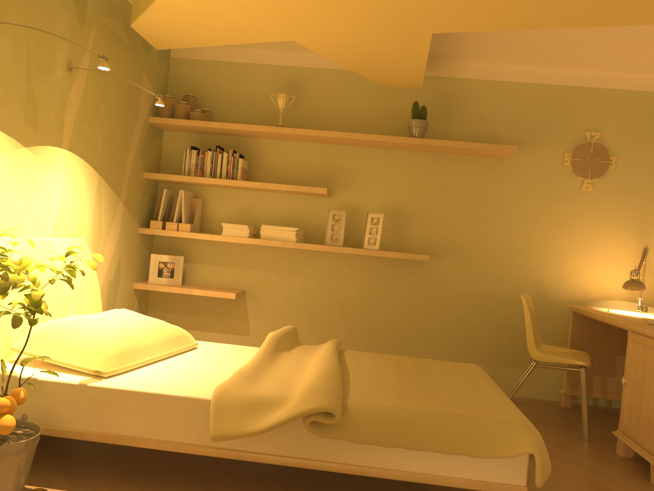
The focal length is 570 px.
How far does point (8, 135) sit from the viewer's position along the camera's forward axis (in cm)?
256

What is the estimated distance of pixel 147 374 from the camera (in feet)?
7.77

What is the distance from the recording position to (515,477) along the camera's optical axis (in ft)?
6.64

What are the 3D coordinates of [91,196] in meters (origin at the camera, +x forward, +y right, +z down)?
(3.36, -1.40, -0.29)

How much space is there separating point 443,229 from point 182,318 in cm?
210

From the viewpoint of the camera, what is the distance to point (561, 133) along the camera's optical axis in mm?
4134

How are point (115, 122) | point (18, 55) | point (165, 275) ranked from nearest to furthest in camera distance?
point (18, 55)
point (115, 122)
point (165, 275)

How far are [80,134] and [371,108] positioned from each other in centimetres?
206

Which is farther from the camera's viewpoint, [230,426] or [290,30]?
[290,30]

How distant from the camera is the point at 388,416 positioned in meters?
2.03

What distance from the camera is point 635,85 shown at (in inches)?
161

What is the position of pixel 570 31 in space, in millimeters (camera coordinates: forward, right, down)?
(3400, 1463, -1286)

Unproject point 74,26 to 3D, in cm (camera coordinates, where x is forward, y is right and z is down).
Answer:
(301, -134, -116)

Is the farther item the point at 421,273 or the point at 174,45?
the point at 421,273

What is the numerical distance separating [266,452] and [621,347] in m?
2.93

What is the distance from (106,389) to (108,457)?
0.47m

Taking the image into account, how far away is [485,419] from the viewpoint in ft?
6.69

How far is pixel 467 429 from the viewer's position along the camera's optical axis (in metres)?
2.01

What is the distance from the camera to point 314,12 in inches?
113

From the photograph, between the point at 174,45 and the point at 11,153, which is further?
the point at 174,45

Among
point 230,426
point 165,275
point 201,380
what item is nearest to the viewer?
point 230,426

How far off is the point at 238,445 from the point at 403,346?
231cm

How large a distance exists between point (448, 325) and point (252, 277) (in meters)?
1.51
